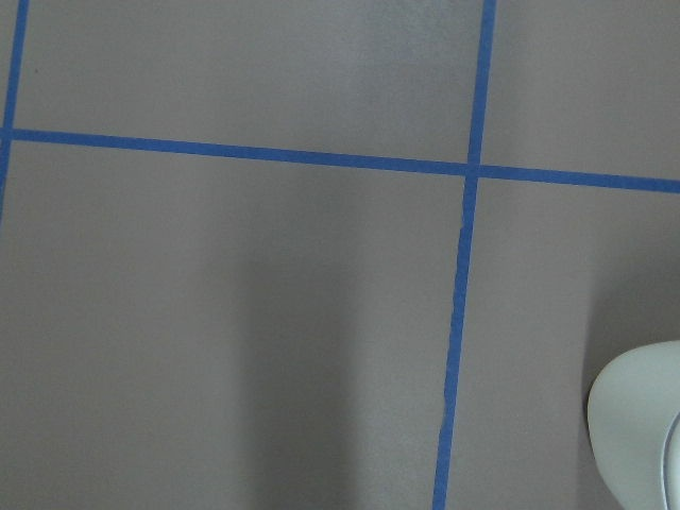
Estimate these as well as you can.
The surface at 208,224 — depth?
410 mm
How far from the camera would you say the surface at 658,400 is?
282 mm
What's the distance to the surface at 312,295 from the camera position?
401 mm
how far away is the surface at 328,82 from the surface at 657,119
258 mm
